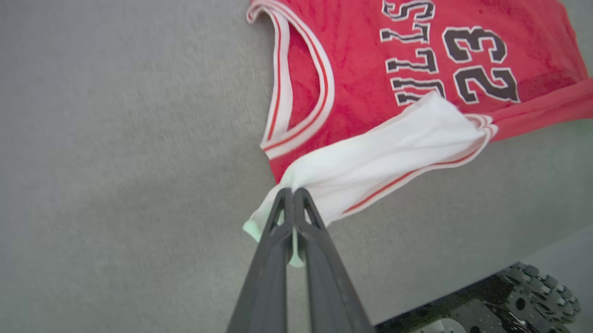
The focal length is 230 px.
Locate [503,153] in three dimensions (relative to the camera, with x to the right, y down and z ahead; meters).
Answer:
(0.227, -0.004, 0.242)

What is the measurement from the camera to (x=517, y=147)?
0.245 metres

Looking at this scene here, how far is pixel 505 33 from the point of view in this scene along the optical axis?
0.858 feet

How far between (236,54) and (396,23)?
17.7cm

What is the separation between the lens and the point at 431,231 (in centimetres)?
22.7

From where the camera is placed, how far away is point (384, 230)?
22.1 centimetres

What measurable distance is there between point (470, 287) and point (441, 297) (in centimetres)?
3.3

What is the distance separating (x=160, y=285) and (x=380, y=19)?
34.1cm

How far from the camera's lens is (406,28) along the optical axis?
0.248 m

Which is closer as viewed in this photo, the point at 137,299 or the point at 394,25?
the point at 137,299

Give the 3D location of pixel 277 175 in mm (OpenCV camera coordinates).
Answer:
(-17, 17, 210)

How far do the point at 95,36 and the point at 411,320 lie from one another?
1.419ft

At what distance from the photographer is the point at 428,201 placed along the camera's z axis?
0.228m

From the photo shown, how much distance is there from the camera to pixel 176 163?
21.0cm

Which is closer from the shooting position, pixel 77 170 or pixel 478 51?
pixel 77 170

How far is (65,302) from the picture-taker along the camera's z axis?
0.622ft

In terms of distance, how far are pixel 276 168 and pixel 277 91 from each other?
0.073 meters

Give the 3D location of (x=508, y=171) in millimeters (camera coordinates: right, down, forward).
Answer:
(233, 15, 242)

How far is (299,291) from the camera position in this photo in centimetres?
20.8

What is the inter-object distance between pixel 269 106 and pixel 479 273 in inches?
10.75
